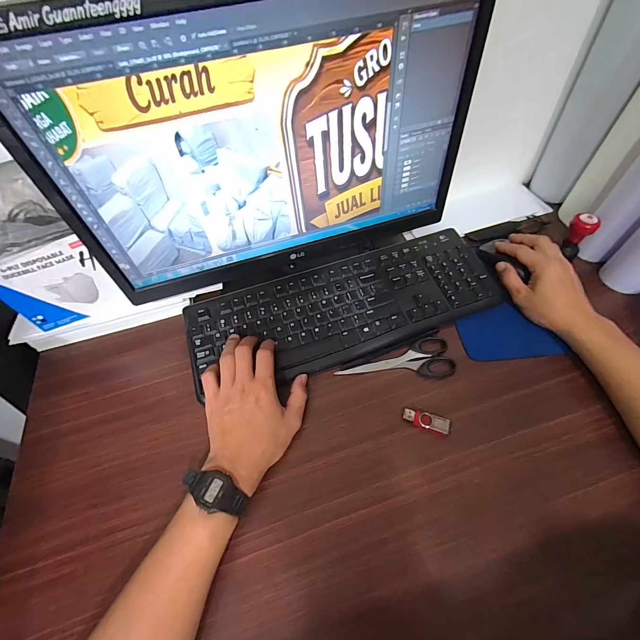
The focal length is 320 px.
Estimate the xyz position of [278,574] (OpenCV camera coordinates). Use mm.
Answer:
(-41, 249, 313)

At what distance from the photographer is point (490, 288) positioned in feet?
1.507

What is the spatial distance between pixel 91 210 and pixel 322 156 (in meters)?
0.238

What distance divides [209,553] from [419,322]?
348mm

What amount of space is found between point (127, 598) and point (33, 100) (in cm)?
40.0

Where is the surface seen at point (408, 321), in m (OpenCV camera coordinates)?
(0.121, 0.002, 0.438)

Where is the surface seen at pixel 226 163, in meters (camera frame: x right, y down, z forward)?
(-0.094, -0.157, 0.319)

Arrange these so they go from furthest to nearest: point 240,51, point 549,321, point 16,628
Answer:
point 549,321 → point 16,628 → point 240,51

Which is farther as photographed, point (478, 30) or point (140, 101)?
point (478, 30)

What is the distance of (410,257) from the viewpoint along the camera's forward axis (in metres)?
0.491

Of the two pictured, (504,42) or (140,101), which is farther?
(504,42)

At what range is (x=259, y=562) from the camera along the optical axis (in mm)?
314

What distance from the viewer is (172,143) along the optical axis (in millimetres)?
293

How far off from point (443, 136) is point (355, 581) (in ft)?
1.604

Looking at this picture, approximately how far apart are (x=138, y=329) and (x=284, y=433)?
0.292 m

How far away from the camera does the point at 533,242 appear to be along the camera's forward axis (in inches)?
18.09

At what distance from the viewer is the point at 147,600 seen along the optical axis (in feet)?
0.848

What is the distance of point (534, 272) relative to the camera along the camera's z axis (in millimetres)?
428

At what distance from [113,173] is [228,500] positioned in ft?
1.062

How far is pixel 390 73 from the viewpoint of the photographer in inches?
12.02

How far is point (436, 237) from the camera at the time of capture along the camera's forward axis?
1.667 ft

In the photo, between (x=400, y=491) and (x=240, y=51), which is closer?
(x=240, y=51)

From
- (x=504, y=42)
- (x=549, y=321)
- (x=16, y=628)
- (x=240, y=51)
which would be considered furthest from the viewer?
(x=504, y=42)
